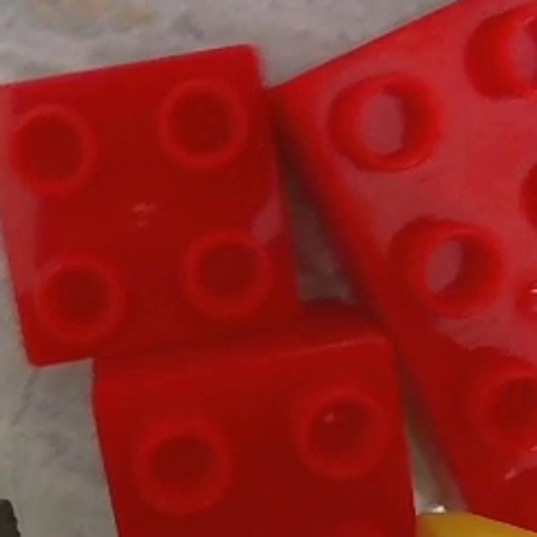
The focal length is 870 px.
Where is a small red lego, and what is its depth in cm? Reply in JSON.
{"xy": [133, 175], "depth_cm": 9.1}
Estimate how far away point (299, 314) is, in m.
0.096
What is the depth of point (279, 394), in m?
0.090
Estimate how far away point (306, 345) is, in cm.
9.1
